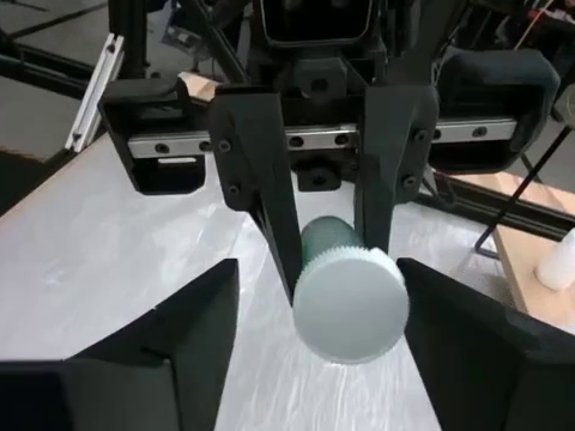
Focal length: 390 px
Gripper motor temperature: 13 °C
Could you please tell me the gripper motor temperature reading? 13 °C
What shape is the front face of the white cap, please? Round
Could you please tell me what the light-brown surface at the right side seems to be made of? Wood
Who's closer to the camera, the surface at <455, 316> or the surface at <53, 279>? The surface at <455, 316>
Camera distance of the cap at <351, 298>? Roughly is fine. 10 cm
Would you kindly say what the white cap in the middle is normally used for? Closing a container
